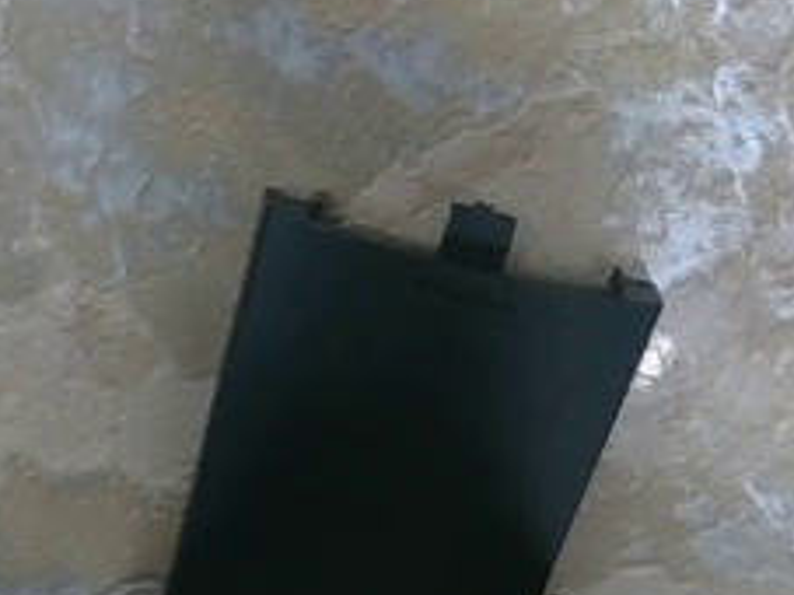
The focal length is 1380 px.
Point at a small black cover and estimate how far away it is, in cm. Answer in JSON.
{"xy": [417, 404], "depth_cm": 13.1}
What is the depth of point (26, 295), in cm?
13.0
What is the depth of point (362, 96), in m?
0.121
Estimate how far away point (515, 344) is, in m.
0.129
